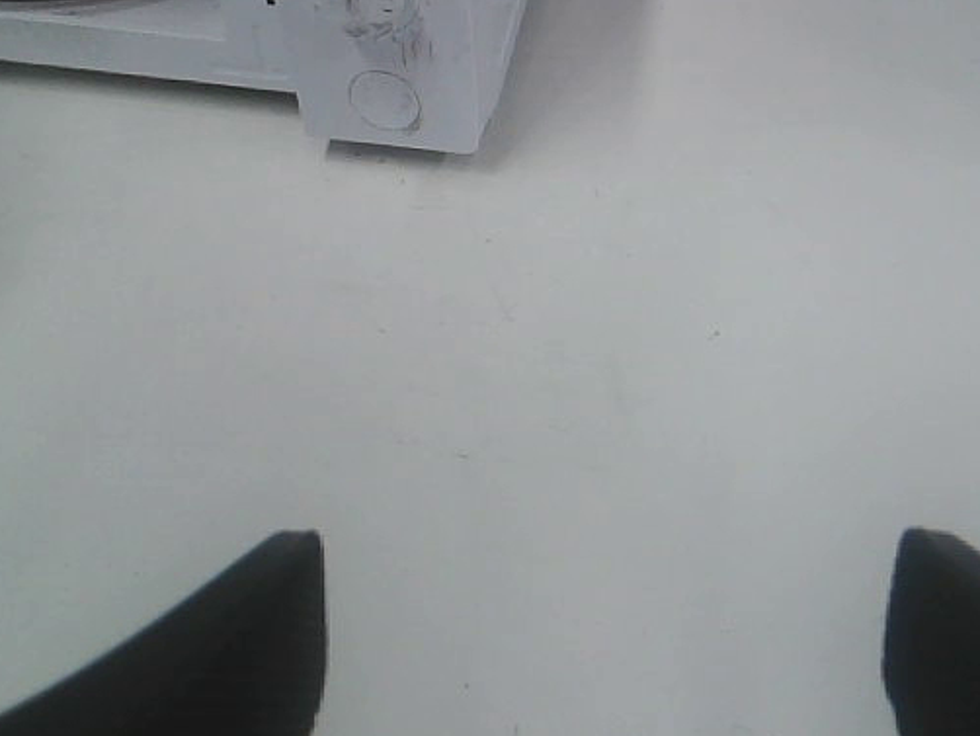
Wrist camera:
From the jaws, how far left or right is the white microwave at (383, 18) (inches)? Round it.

left 4 in

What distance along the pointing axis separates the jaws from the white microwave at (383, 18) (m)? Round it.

approx. 0.36 m

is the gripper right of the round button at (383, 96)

yes

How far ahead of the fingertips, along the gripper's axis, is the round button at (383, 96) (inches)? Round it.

approx. 16 in

